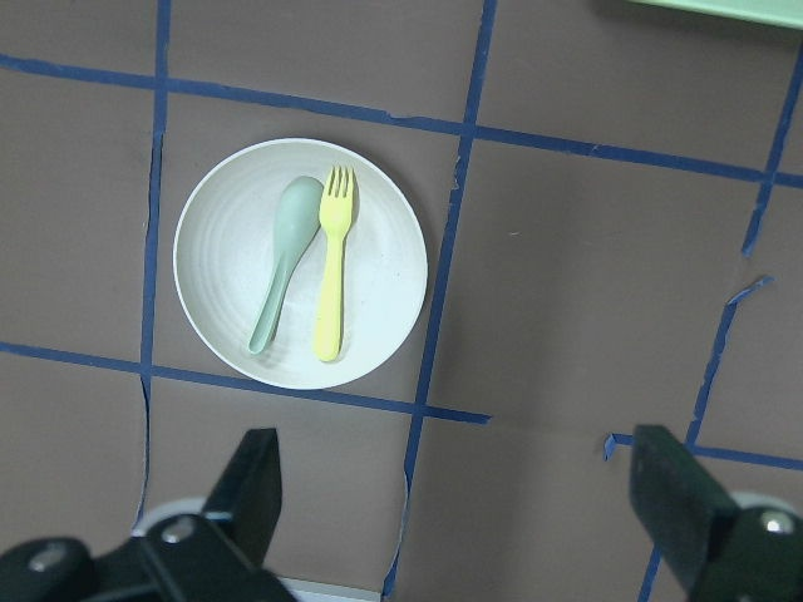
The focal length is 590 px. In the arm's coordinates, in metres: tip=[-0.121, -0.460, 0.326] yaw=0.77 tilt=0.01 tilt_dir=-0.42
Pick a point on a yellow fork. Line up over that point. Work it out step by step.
Yellow fork: pixel (339, 188)
Going straight down, the gripper lands at: (433, 260)
Error right in the picture ≈ -0.072 m
Error up in the picture ≈ 0.059 m
Picture right, in the arm's axes = (cos(yaw), sin(yaw)) = (cos(0.77), sin(0.77)) = (0.718, 0.696)
Picture up, in the arm's axes = (-sin(yaw), cos(yaw)) = (-0.696, 0.718)
Move = error right × picture right + error up × picture up = -0.072 × (0.718, 0.696) + 0.059 × (-0.696, 0.718) = (-0.093, -0.008) m
New position = tip + move = (-0.121, -0.460) + (-0.093, -0.008) = (-0.214, -0.468) m
Length of the move = √((-0.093)² + (-0.008)²) = 0.093 m
Lined up to begin with (within 0.02 m)? 0.093 ≥ 0.02, so no
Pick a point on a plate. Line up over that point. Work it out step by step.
Plate: pixel (223, 232)
Going straight down, the gripper lands at: (433, 260)
Error right in the picture ≈ -0.168 m
Error up in the picture ≈ 0.026 m
Picture right, in the arm's axes = (cos(yaw), sin(yaw)) = (cos(0.77), sin(0.77)) = (0.718, 0.696)
Picture up, in the arm's axes = (-sin(yaw), cos(yaw)) = (-0.696, 0.718)
Move = error right × picture right + error up × picture up = -0.168 × (0.718, 0.696) + 0.026 × (-0.696, 0.718) = (-0.139, -0.098) m
New position = tip + move = (-0.121, -0.460) + (-0.139, -0.098) = (-0.260, -0.558) m
Length of the move = √((-0.139)² + (-0.098)²) = 0.170 m
Lined up to begin with (within 0.02 m)? 0.170 ≥ 0.02, so no
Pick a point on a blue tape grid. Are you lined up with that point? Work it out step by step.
Blue tape grid: pixel (159, 82)
Going straight down, the gripper lands at: (433, 260)
Error right in the picture ≈ -0.209 m
Error up in the picture ≈ 0.142 m
Picture right, in the arm's axes = (cos(yaw), sin(yaw)) = (cos(0.77), sin(0.77)) = (0.718, 0.696)
Picture up, in the arm's axes = (-sin(yaw), cos(yaw)) = (-0.696, 0.718)
Move = error right × picture right + error up × picture up = -0.209 × (0.718, 0.696) + 0.142 × (-0.696, 0.718) = (-0.249, -0.044) m
New position = tip + move = (-0.121, -0.460) + (-0.249, -0.044) = (-0.370, -0.504) m
Length of the move = √((-0.249)² + (-0.044)²) = 0.253 m
Lined up (within 0.02 m)? 0.253 ≥ 0.02, so no
